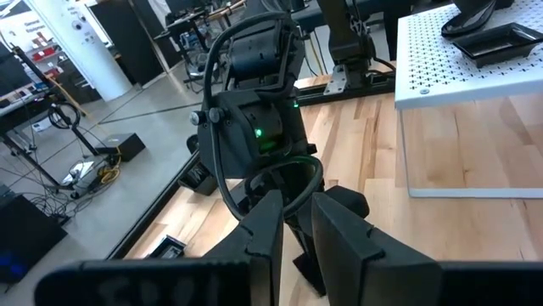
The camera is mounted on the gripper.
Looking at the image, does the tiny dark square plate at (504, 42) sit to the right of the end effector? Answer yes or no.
yes
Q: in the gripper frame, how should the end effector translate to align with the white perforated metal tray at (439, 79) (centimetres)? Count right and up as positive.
17.4, 3.1
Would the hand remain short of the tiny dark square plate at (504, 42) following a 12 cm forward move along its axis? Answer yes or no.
yes
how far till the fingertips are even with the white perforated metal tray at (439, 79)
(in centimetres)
21.8
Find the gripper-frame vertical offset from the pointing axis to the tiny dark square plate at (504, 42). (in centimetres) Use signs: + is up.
6.9
